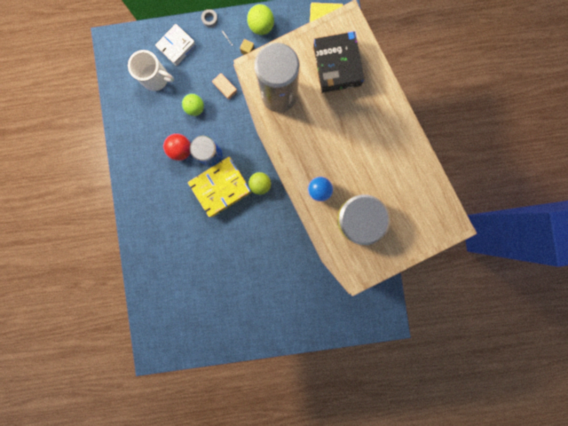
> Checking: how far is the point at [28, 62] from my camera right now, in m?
1.904m.
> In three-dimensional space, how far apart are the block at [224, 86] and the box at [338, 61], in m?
0.574m.
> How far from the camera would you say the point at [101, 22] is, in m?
1.905m.
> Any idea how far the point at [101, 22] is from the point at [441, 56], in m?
1.906m.
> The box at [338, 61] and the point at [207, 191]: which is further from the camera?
The point at [207, 191].
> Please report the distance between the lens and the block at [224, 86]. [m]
1.065m.
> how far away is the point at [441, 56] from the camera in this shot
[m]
1.877m.
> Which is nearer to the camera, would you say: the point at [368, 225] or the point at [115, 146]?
The point at [368, 225].
